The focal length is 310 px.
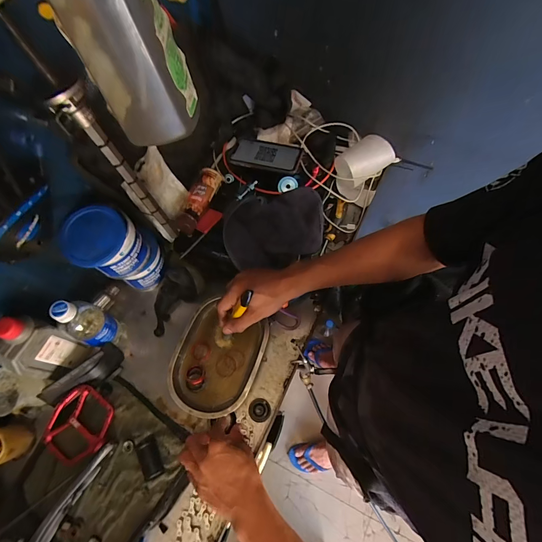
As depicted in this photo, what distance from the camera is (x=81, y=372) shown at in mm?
529

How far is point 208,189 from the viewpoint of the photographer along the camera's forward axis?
622 mm

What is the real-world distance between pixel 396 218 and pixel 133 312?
724 millimetres

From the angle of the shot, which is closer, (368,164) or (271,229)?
(271,229)

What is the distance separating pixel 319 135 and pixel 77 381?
0.694 metres

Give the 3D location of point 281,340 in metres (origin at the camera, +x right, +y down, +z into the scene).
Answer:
(0.020, 0.134, 0.583)

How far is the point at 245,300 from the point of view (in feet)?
1.537

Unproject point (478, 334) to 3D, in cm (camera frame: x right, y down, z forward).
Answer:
(15.7, 4.8, 23.3)

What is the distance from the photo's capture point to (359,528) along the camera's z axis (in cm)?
114.2

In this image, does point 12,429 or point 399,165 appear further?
point 399,165

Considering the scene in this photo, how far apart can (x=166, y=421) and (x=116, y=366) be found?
0.467 ft

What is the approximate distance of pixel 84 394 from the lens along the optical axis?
1.718ft

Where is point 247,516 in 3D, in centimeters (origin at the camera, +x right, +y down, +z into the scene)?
(-3.0, 30.6, 37.3)

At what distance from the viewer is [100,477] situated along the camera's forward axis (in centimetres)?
49.1

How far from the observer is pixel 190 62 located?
578 mm

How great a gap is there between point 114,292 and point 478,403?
0.611 meters

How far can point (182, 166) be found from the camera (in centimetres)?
65.9

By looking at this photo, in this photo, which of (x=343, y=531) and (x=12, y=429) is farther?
(x=343, y=531)

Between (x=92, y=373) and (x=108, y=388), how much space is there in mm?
41

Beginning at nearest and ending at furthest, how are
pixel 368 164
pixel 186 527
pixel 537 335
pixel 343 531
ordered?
pixel 537 335 < pixel 186 527 < pixel 368 164 < pixel 343 531

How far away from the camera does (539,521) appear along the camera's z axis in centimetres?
16.7

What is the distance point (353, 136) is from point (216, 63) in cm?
33.6

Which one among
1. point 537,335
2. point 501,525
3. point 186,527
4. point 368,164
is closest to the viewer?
point 501,525
